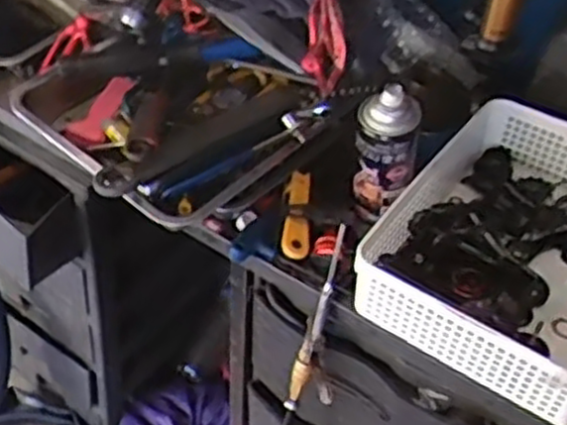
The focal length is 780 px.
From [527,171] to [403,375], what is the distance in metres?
0.303

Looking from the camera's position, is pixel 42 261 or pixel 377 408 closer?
pixel 377 408

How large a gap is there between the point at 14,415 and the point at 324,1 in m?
1.206

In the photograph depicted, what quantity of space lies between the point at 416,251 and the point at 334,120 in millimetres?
217

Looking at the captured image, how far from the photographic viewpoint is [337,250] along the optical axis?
80.6cm

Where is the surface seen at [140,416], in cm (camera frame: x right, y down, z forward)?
(-28.2, 40.3, 150.1)

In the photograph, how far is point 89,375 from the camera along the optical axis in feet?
4.724

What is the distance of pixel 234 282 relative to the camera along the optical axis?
0.975 meters

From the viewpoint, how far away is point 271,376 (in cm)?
100.3

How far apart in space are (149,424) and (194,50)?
2.775 ft

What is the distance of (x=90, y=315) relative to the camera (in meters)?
1.280

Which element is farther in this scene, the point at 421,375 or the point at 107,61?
the point at 107,61

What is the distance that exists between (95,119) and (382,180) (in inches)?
13.28

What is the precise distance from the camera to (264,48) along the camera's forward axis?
94.3 centimetres

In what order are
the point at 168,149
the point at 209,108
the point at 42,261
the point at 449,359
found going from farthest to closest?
the point at 42,261, the point at 209,108, the point at 168,149, the point at 449,359

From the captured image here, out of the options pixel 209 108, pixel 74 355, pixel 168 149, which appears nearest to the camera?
pixel 168 149

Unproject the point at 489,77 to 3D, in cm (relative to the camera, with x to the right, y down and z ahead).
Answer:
(24.6, -16.3, 97.5)

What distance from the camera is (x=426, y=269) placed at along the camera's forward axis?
2.726 feet

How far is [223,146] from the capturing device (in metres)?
0.866

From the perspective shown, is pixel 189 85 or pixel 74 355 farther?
pixel 74 355

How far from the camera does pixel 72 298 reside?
1.295 m

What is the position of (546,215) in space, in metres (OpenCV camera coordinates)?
(0.285, 0.004, 0.885)

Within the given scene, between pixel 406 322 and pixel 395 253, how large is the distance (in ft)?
0.290
